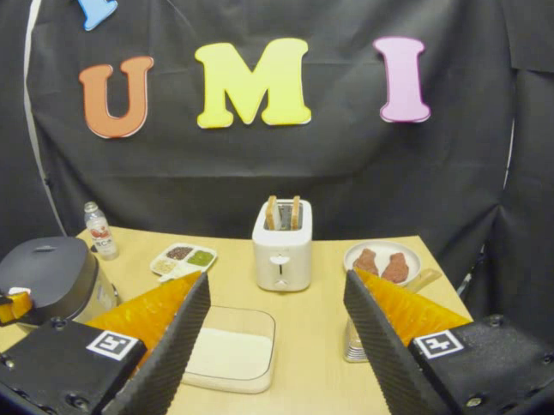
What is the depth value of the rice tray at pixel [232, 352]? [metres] 0.379 metres
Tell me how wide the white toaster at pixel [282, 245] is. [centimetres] 11.8 centimetres
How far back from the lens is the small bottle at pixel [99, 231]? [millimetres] 642 millimetres
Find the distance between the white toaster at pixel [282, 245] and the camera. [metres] 0.538 metres
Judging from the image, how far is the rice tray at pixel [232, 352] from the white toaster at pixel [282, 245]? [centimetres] 26.3 centimetres
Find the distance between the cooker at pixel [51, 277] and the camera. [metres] 0.323 metres
